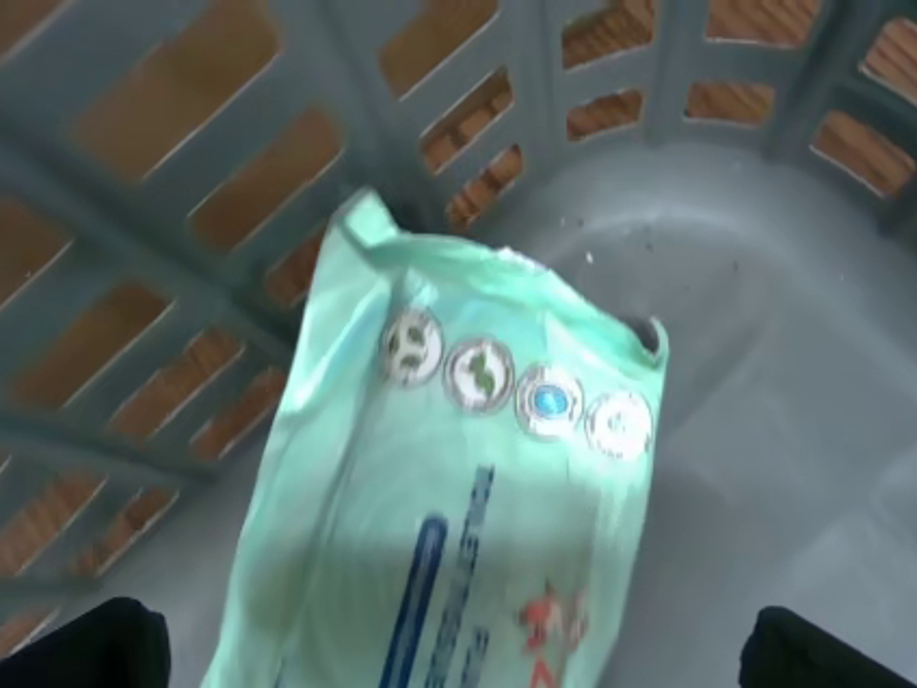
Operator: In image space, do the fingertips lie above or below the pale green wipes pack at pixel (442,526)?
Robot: below
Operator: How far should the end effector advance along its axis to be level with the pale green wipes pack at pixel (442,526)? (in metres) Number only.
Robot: 0.034
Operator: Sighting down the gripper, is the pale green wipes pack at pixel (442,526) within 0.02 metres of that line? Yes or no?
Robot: yes
